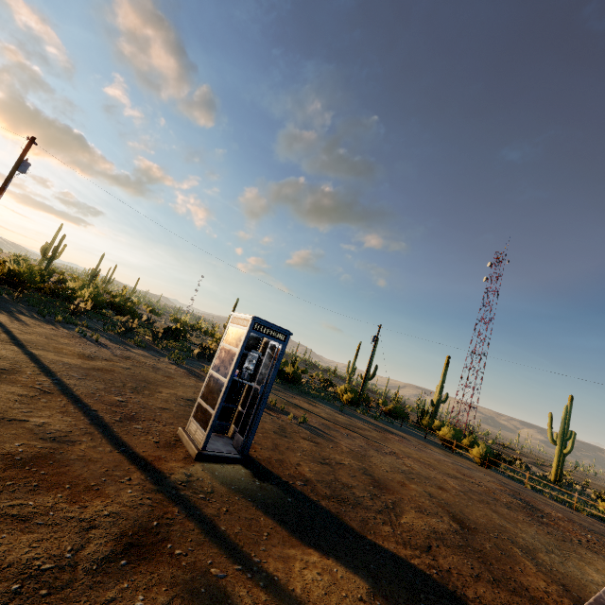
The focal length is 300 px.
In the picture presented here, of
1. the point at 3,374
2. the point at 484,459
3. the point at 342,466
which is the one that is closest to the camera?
the point at 3,374

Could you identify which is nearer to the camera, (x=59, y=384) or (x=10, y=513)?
(x=10, y=513)

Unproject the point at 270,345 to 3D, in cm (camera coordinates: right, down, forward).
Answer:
(-68, 93, 651)

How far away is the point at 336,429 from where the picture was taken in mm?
13477

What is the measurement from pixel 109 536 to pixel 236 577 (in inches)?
51.3

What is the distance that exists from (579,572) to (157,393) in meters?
11.0

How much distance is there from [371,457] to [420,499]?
2878mm

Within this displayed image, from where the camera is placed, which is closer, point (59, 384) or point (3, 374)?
point (3, 374)

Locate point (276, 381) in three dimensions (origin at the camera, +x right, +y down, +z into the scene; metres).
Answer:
(-2.05, 6.23, 23.89)

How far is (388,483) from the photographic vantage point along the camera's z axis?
823 centimetres

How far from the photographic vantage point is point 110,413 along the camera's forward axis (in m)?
5.90

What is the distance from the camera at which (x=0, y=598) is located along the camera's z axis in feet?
6.78

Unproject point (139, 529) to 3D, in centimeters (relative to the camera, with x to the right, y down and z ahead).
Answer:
(-171, 238, 317)

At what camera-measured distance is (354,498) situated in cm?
618

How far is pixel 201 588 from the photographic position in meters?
2.74

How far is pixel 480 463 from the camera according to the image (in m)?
22.0

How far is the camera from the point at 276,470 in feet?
20.1

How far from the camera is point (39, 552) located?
249 cm

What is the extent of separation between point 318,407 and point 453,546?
13.5 meters

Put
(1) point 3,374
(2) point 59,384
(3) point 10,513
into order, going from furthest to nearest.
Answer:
1. (2) point 59,384
2. (1) point 3,374
3. (3) point 10,513

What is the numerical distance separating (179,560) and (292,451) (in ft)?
16.8

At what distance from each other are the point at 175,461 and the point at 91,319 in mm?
18032

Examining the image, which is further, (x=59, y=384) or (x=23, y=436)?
(x=59, y=384)
